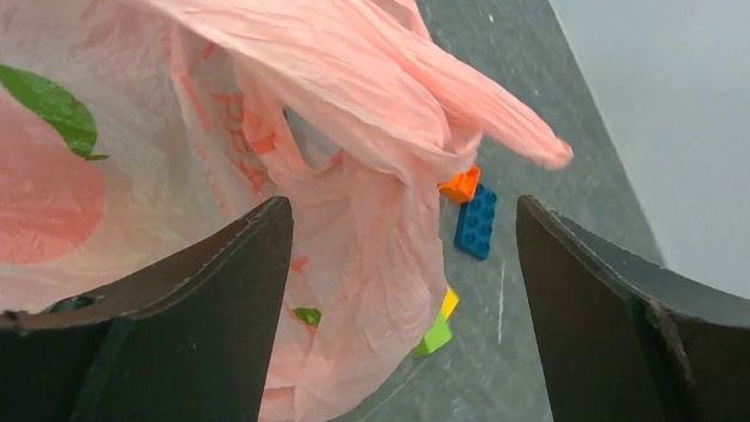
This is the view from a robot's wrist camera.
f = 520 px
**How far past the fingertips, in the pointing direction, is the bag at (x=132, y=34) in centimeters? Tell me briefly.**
9.2cm more.

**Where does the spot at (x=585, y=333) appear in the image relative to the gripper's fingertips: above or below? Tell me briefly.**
The spot at (x=585, y=333) appears below the gripper's fingertips in the image.

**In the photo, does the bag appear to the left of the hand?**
yes

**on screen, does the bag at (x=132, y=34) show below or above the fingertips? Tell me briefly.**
In the shot, the bag at (x=132, y=34) is above the fingertips.

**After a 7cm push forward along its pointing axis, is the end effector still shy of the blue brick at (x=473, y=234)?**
yes

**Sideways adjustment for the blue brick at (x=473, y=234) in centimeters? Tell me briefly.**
About 5.4cm to the right, I think.

